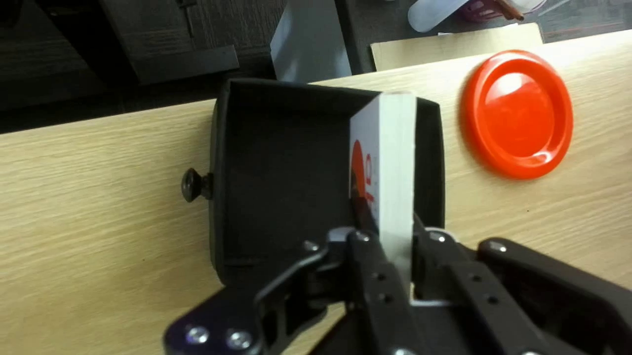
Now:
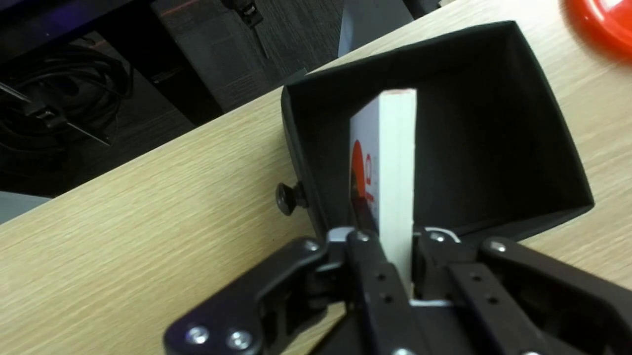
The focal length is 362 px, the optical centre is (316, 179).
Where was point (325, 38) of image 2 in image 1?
[262, 21]
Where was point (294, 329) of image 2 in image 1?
on the gripper
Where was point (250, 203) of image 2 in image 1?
[126, 216]
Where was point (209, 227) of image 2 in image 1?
[71, 232]
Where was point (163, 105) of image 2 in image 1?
[58, 30]
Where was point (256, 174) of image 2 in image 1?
[140, 187]
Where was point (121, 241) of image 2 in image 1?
out of view
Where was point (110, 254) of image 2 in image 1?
out of view
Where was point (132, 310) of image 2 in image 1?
out of view
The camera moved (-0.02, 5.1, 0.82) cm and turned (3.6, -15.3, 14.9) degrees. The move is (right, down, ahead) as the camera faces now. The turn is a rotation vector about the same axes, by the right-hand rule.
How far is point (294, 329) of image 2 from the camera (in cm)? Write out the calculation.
In image 1: it moves with the camera, so can't triangulate
Estimated depth ~ 11.3 cm
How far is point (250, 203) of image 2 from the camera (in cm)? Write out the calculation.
In image 1: (126, 216)
Lens distortion: small
Without the rotation = (126, 216) rotated by (-3.6, 15.3, -14.9) degrees = (251, 267)
Disparity in y = 267 - 203 = 64 px
Pixels from centre = 267 - 179 = 88 px
Depth = (focal length * move down - pixels from centre * move ahead) / disparity = (362 * 5.1 - 88 * 0.82) / 64 = (1846.2 - 72.16) / 64 = 1774.04 / 64 = 27.7 cm
